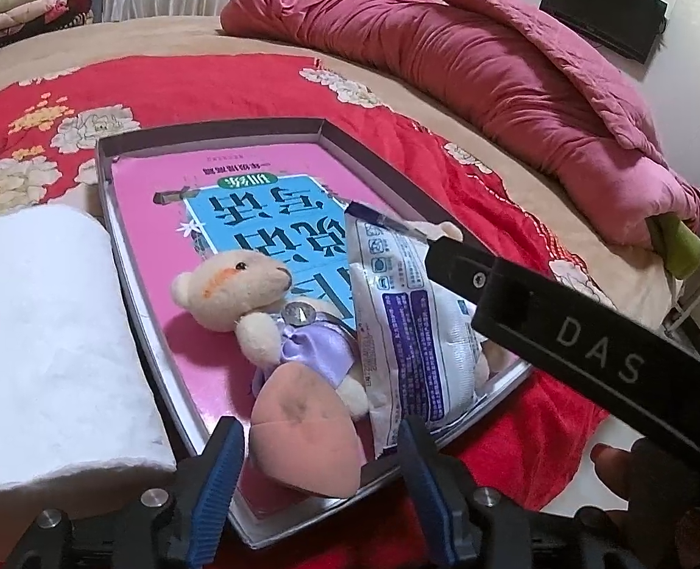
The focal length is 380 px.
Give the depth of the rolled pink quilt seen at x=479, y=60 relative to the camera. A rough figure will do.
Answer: Somewhere near 24in.
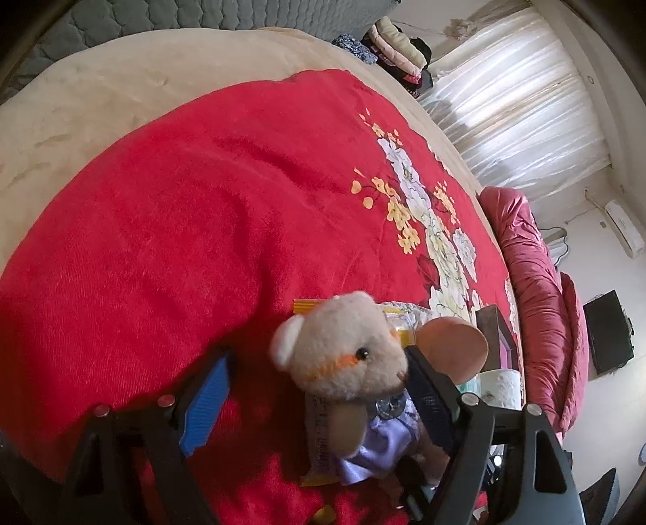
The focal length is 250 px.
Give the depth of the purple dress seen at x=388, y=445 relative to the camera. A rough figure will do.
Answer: Somewhere near 4in.
